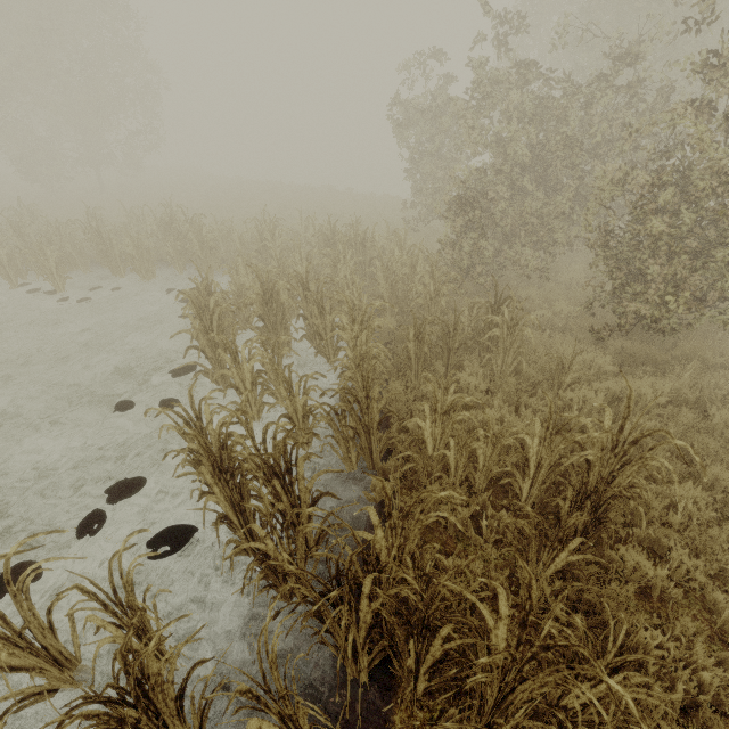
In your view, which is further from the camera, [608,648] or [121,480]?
[121,480]

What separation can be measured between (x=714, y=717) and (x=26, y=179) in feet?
108

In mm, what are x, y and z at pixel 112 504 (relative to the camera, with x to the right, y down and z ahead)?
(-3531, 1953, 5102)

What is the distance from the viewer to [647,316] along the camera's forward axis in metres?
6.44

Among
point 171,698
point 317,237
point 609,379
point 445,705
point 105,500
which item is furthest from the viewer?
point 317,237

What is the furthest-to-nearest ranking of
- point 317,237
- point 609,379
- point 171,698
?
point 317,237 → point 609,379 → point 171,698

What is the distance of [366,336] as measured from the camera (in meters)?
6.10

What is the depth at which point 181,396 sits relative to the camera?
7055 millimetres

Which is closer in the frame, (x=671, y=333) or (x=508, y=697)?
(x=508, y=697)

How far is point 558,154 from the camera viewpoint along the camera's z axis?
8023mm

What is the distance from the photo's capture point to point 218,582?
4.10 metres

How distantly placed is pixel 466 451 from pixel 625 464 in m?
1.60

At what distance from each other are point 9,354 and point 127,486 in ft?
21.0

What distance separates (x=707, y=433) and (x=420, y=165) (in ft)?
38.1

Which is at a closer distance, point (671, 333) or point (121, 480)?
point (121, 480)

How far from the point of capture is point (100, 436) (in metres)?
6.21

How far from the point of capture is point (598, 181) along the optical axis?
21.0ft

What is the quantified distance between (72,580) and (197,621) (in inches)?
68.6

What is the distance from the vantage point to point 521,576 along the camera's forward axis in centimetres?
344

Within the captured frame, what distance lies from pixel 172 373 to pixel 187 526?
12.4ft

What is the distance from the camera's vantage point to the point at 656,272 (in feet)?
20.4

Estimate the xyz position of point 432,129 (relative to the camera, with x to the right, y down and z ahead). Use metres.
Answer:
(2.22, -7.71, 11.95)
